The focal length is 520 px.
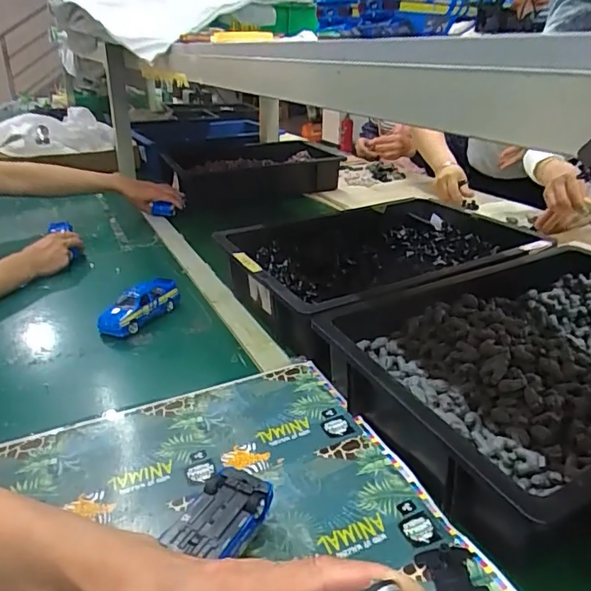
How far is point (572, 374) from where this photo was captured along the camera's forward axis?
0.54 m

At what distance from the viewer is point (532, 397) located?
0.49 m

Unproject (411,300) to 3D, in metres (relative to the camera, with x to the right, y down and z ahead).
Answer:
(0.140, 0.006, 0.627)

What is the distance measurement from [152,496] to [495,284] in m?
0.49

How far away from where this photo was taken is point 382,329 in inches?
24.21

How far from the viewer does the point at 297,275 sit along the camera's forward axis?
2.576 feet

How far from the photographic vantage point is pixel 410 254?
3.037 ft

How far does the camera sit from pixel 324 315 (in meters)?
0.60

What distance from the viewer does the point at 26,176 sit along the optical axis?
4.009 ft

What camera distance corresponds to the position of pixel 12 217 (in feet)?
4.96

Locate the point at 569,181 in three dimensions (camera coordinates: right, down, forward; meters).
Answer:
(0.497, -0.208, 0.939)

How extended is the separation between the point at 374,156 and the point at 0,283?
127.3 cm

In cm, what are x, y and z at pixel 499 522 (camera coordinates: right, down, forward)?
(16.9, 18.8, 42.8)

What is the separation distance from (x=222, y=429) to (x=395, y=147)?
4.234 ft

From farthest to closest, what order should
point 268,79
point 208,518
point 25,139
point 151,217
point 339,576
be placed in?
point 25,139 > point 151,217 > point 268,79 > point 208,518 > point 339,576

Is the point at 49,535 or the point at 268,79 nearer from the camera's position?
the point at 49,535

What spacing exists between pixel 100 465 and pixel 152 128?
6.627 feet

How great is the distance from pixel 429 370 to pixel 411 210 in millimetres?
512

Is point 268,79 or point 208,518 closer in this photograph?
point 208,518

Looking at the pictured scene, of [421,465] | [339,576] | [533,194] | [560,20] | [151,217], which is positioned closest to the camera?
[339,576]

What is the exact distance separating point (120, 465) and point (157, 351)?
21.8 centimetres

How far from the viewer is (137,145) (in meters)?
1.80

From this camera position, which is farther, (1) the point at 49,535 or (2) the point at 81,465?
(2) the point at 81,465
